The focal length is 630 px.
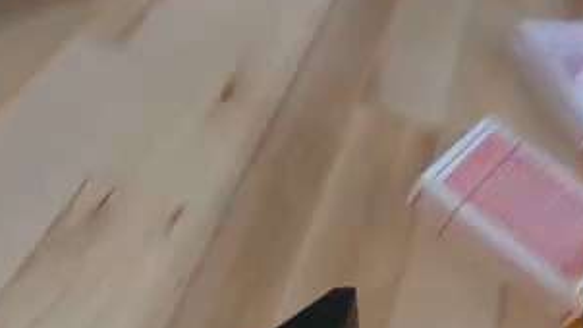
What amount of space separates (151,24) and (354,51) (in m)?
0.102

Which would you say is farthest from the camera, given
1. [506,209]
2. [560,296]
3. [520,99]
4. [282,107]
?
[520,99]

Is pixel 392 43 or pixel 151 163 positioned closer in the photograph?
pixel 151 163

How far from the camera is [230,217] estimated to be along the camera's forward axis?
265mm

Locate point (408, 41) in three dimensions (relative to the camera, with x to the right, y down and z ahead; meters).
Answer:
(0.068, -0.071, 0.363)

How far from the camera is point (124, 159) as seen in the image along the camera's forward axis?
0.904ft

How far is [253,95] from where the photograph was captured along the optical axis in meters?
0.312

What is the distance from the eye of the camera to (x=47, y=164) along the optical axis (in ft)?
0.878

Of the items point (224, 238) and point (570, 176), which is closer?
point (224, 238)

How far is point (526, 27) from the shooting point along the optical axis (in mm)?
365

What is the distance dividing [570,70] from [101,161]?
0.824ft

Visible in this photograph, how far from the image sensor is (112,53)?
31.4cm

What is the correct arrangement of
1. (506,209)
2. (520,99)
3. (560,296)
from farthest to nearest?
(520,99) → (506,209) → (560,296)

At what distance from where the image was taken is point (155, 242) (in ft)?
0.825

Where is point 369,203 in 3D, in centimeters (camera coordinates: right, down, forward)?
(3.6, 1.8, 28.0)

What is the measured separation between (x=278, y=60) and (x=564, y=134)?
16.3 cm

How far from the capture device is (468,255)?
0.270 m

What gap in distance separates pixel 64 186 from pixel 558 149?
241mm

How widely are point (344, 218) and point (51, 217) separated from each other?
0.112 m

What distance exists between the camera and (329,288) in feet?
0.817

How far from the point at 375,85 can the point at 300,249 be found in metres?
0.113

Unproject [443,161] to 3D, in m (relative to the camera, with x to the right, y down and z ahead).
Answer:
(0.069, -0.002, 0.280)

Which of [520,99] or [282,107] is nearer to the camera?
[282,107]
